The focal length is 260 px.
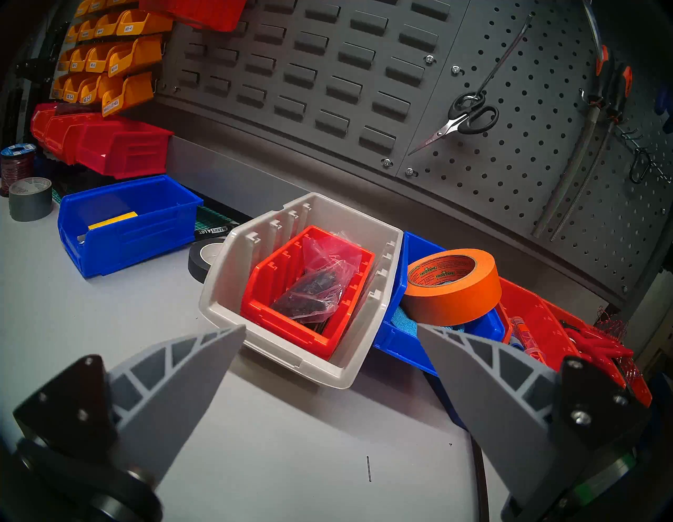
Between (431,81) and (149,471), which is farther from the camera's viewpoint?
(431,81)

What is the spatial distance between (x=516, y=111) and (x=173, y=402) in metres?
0.446

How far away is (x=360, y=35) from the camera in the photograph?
31.9 centimetres

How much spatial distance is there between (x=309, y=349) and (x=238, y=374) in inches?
3.47

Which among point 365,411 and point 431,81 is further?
point 431,81

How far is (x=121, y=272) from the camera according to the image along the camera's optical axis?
31.8 centimetres

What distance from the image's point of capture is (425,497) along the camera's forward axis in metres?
0.204

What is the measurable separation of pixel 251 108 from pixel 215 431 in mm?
447

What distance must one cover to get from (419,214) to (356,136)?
0.154m

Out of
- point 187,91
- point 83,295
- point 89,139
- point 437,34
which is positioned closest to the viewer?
point 83,295

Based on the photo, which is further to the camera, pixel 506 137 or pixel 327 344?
pixel 506 137

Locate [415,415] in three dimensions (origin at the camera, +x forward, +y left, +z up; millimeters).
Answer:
(292, -102, -191)

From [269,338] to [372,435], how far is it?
0.158m

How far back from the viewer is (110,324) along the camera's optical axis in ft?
0.810

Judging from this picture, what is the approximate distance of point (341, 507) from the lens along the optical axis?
181mm

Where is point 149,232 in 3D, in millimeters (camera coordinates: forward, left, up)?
(335, 255, 37)

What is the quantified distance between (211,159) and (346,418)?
435mm

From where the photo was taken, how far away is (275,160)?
1.422 feet

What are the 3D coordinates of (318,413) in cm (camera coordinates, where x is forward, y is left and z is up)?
(25.5, 1.4, -16.2)

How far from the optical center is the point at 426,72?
12.41 inches

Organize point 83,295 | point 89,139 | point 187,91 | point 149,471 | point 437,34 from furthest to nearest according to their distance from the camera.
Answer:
point 187,91
point 89,139
point 437,34
point 83,295
point 149,471

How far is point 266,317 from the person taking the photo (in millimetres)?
241

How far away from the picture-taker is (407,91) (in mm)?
331
